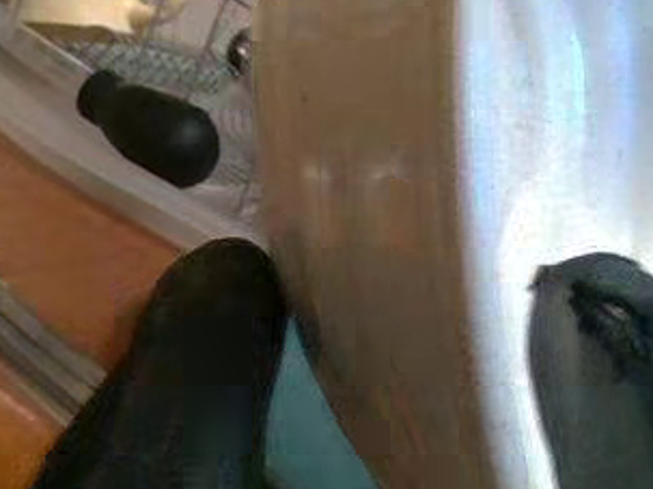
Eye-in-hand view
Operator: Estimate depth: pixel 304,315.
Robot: 9.1 cm
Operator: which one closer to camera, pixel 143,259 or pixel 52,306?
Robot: pixel 52,306
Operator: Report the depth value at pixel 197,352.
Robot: 7.3 cm
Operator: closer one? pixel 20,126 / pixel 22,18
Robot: pixel 20,126
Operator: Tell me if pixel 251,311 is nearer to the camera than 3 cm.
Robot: no
